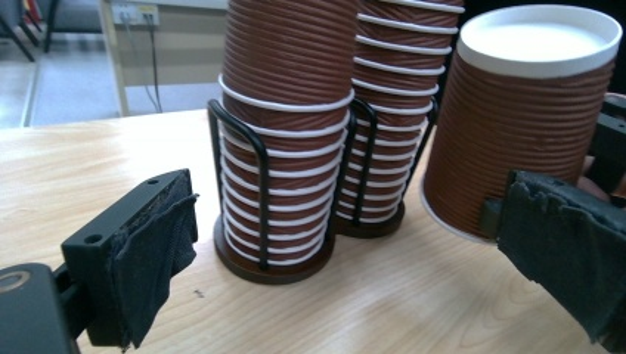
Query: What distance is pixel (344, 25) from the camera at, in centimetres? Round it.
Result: Maybe 17 cm.
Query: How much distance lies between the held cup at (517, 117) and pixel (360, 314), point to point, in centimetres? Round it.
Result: ~17 cm
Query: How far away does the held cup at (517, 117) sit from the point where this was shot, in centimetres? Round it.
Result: It's about 15 cm away.
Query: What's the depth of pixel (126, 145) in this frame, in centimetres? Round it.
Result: Maybe 40 cm.
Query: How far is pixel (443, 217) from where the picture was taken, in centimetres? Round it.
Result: Around 20 cm.
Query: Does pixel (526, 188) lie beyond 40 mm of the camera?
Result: yes
